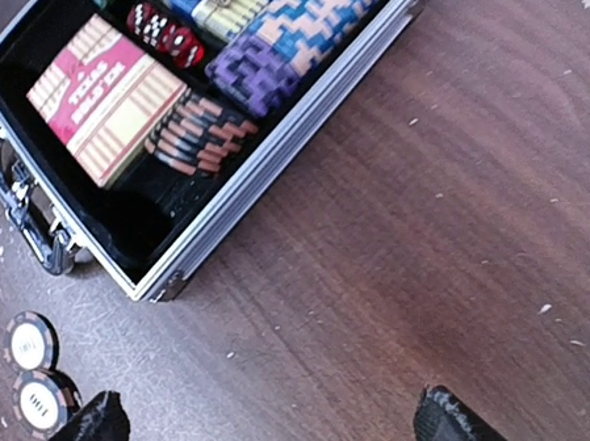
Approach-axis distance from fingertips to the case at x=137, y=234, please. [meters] Something like 0.112 meters.
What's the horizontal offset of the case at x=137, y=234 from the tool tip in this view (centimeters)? About 6.2 centimeters to the left, I think.
